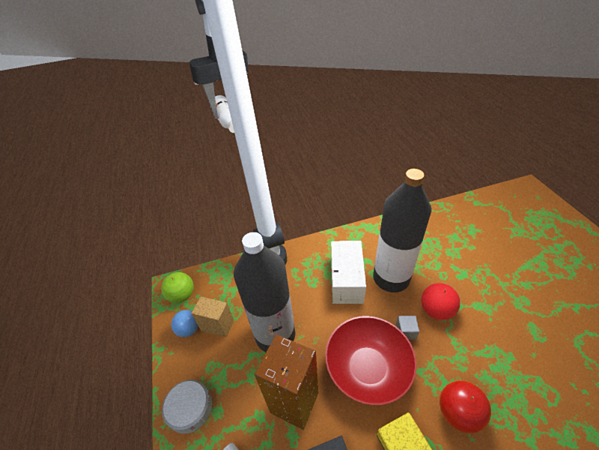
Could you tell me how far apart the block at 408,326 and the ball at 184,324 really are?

0.462 m

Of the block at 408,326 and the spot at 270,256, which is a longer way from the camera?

the block at 408,326

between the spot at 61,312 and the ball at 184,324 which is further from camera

the spot at 61,312

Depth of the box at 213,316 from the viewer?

0.700 m

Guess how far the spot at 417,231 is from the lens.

0.652 m

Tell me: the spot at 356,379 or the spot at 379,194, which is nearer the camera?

the spot at 356,379

